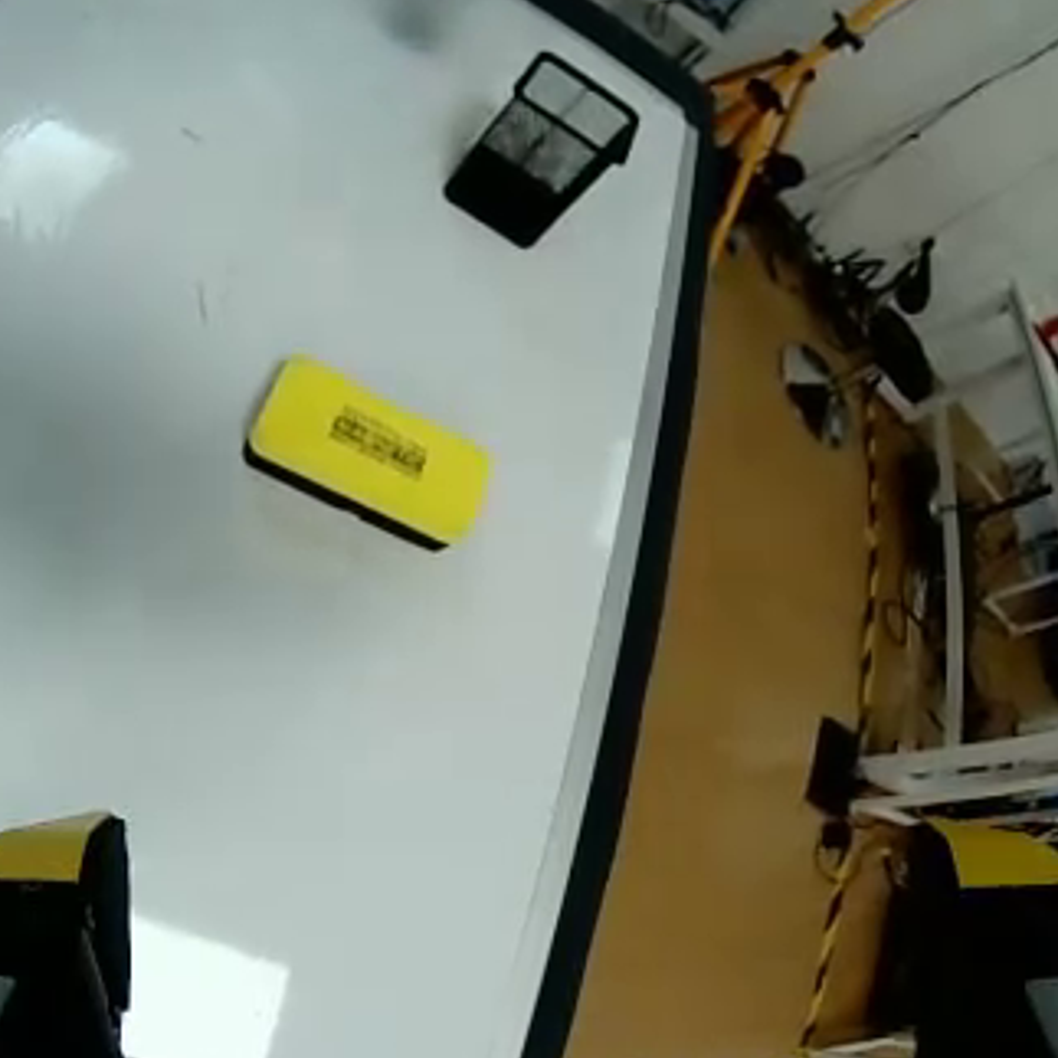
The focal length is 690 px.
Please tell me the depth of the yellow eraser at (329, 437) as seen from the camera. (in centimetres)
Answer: 29.3cm
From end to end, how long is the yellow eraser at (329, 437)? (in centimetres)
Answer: 10.7cm
